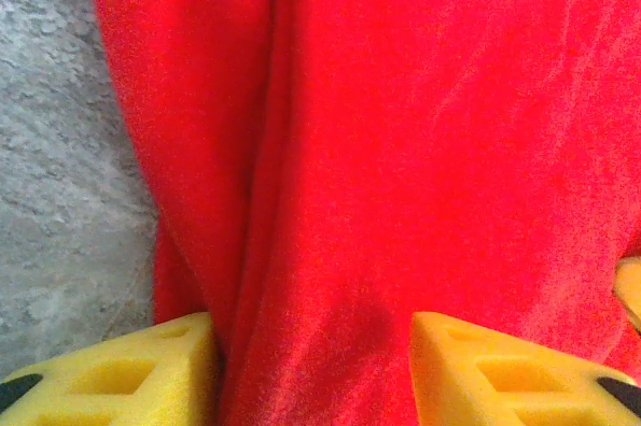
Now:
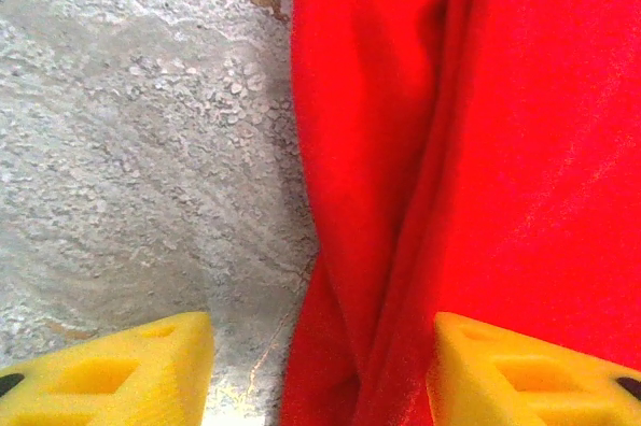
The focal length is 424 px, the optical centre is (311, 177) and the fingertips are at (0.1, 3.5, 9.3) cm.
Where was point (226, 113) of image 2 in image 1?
[39, 19]
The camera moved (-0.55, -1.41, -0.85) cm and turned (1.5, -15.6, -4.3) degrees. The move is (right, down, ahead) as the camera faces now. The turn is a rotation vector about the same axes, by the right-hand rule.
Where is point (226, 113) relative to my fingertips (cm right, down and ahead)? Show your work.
Match in image 1: (39, 19)
Lens distortion: small
Without the rotation = (39, 19) rotated by (-1.5, 15.6, 4.3) degrees = (192, 36)
Parallax in y = 36 − 113 = -77 px
Pixels from centre = 36 − 177 = -141 px
Depth = (focal length × move down − pixels from centre × move ahead) / parallax = (424 × (-1.41) − (-141) × (-0.85)) / (-77) = (-597.84 − 119.85) / (-77) = -717.69 / (-77) = 9.3 cm
Right of the camera = (x − centre x) × depth / focal length = (226 − 311) × 9.3 / 424 = -1.9 cm
Down from the camera = (y − centre y) × depth / focal length = (113 − 177) × 9.3 / 424 = -1.4 cm
From the fingertips = (right, down, depth) − fingertips = (-1.9, -1.4, 9.3) − (0.1, 3.5, 9.3) = (-2.0, -4.9, 0.0) cm
Would closing now pinch that exact spot? no
